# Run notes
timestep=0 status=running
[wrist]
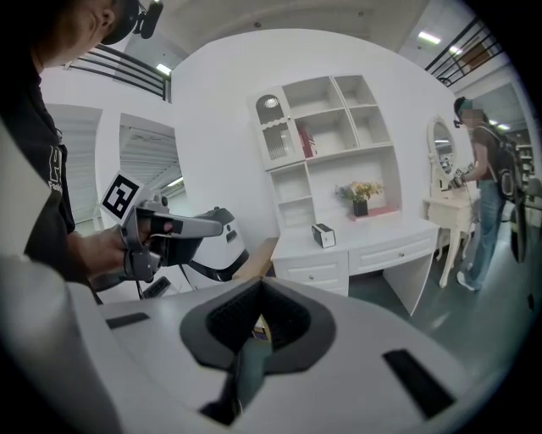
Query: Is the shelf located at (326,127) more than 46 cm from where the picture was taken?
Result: yes
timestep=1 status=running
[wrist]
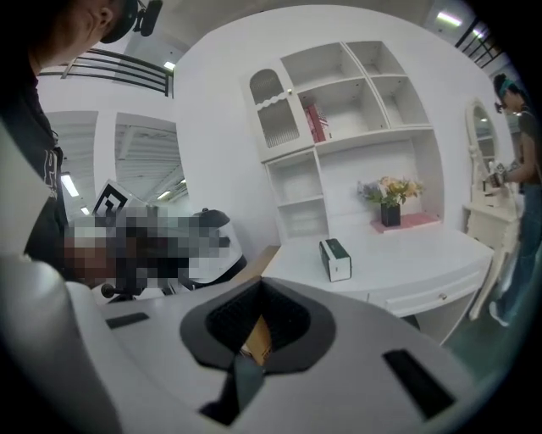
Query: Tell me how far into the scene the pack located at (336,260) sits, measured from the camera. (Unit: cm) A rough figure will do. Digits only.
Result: 36
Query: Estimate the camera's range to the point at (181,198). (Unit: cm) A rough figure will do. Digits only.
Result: 383
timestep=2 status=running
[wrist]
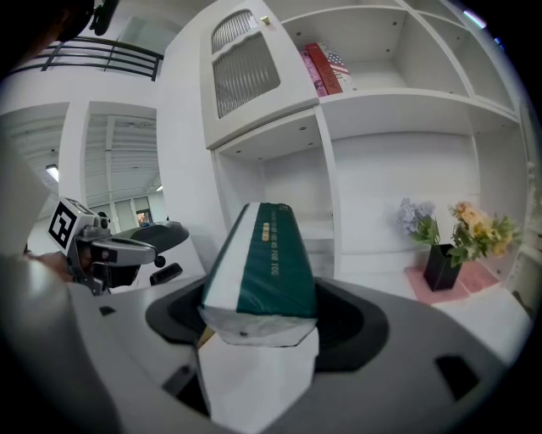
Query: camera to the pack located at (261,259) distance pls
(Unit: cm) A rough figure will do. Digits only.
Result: 10
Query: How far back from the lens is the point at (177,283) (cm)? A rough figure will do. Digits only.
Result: 8
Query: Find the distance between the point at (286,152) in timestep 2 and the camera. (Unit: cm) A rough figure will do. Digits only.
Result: 44
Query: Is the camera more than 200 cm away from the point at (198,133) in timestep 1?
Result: no
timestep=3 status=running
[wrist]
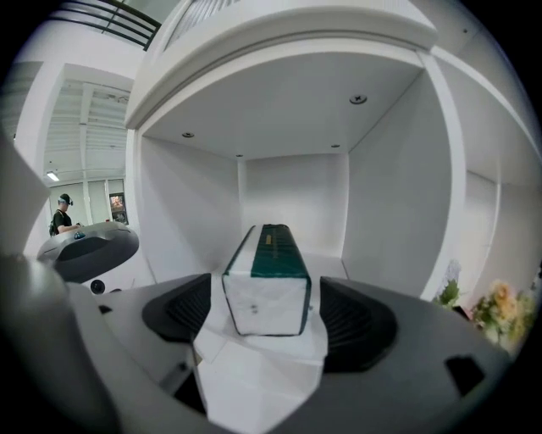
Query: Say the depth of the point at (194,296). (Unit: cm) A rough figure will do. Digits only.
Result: 6
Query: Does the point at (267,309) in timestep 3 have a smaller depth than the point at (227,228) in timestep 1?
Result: yes
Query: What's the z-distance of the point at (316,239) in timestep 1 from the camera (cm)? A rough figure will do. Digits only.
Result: 73
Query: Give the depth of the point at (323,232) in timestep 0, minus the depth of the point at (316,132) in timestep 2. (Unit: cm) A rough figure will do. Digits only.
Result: 34
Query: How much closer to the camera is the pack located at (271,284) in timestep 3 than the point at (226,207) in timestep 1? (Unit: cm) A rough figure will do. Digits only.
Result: 111
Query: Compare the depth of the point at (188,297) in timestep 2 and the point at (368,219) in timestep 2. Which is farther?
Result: point at (368,219) in timestep 2
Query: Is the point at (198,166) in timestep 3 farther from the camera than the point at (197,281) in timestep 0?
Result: no
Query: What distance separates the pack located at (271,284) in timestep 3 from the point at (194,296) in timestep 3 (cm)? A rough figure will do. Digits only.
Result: 6
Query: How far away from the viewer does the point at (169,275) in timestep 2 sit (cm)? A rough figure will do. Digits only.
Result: 48
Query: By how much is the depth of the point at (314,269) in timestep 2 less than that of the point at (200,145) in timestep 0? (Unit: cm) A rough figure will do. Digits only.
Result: 80
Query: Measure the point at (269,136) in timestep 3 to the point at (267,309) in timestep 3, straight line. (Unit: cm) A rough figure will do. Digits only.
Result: 21
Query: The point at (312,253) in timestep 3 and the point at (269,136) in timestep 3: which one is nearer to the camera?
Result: point at (269,136) in timestep 3
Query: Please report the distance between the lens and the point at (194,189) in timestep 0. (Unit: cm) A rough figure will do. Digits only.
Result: 145
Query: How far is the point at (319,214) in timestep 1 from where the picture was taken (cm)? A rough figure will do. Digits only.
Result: 87
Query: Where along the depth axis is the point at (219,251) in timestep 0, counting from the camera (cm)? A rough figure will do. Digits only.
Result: 84
